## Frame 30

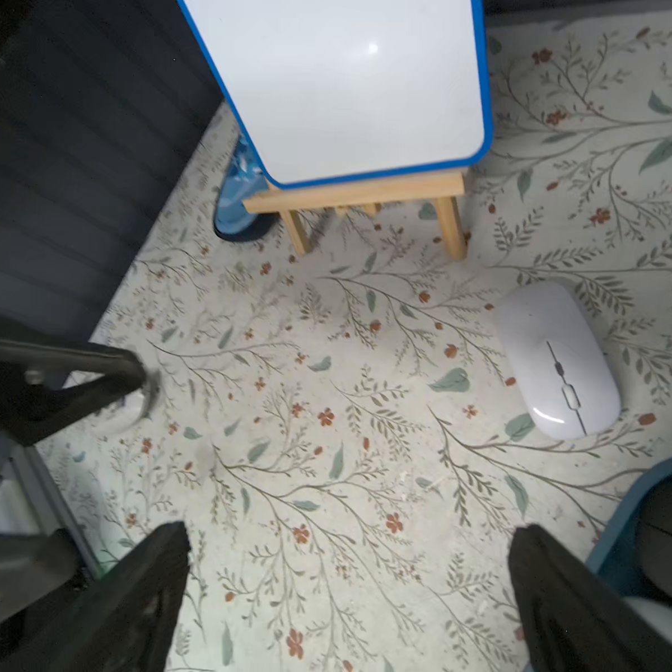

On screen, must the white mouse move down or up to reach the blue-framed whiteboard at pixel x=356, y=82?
up
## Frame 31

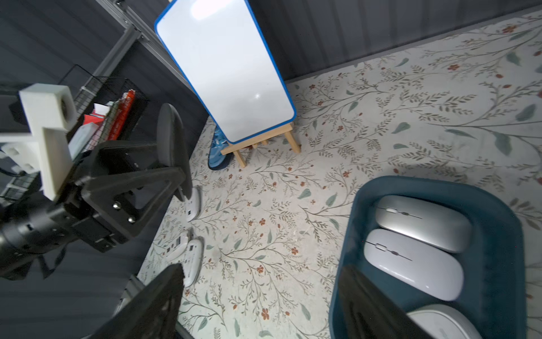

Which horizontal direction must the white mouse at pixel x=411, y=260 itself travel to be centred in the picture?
left
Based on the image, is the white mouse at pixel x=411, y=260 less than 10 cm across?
yes
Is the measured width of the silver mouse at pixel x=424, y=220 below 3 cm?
no
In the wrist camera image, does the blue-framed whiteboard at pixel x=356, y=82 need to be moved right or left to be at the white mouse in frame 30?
right
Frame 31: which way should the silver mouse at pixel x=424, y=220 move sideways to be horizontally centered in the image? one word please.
left
